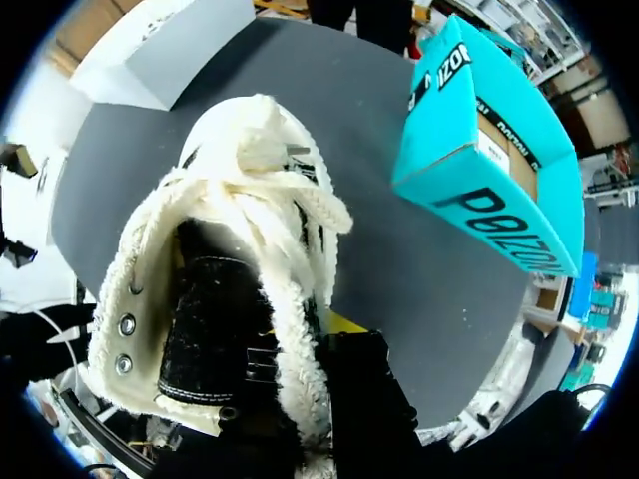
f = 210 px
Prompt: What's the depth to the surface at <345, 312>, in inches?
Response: 10.2 inches

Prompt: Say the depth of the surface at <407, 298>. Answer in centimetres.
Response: 26.5 centimetres

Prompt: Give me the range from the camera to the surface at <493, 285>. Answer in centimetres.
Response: 28.0 centimetres

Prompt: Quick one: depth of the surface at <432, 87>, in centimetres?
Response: 18.4 centimetres

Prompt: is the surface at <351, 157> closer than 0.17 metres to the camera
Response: No

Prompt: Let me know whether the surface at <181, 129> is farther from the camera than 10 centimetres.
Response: Yes

